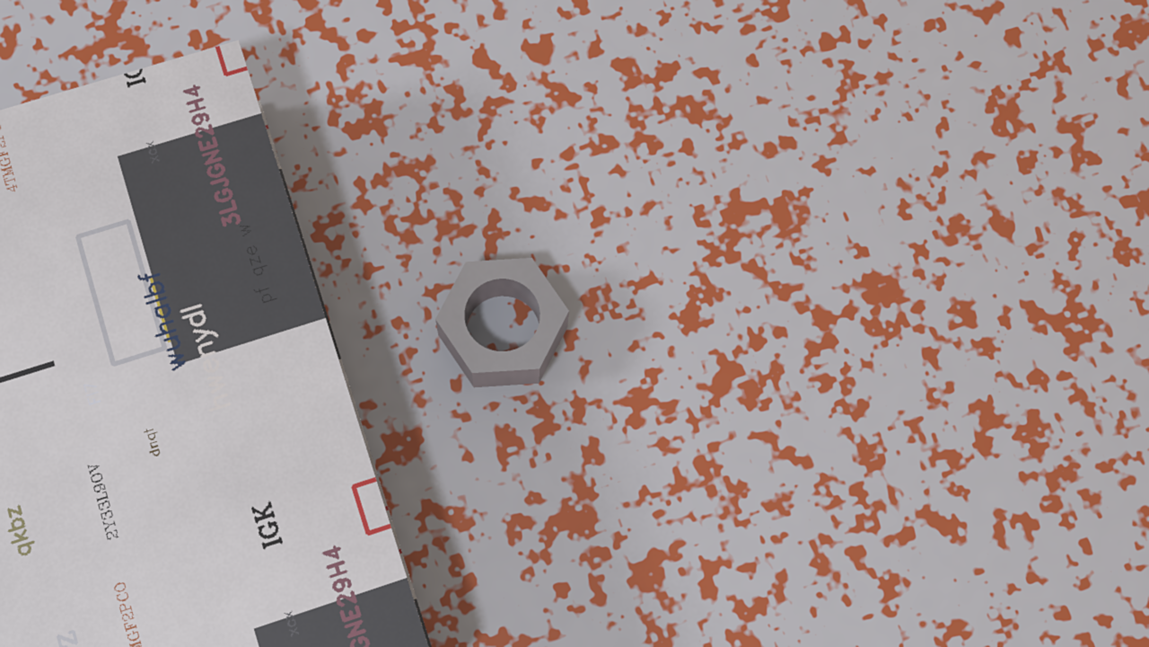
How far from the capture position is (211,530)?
360mm

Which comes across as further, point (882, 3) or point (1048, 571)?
point (882, 3)

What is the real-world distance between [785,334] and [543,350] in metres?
0.058

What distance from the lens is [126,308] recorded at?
1.222ft

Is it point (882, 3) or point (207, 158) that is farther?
point (882, 3)

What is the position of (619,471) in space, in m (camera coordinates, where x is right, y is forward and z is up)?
(0.010, 0.402, -0.033)

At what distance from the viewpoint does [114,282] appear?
1.226 feet

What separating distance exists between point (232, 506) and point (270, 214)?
0.062 meters

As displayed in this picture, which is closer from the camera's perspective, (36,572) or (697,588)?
(36,572)

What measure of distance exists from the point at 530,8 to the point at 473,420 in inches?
4.03

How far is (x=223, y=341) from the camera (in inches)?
14.60

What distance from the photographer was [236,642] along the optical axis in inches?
13.95

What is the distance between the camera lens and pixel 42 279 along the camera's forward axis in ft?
1.226

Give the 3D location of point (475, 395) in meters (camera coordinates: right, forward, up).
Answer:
(-0.022, 0.406, -0.016)

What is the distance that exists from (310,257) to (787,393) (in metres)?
0.114

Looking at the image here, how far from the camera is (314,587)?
0.358 m

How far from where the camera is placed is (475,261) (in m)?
0.414

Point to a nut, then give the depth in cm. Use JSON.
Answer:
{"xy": [491, 285], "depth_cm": 40.3}
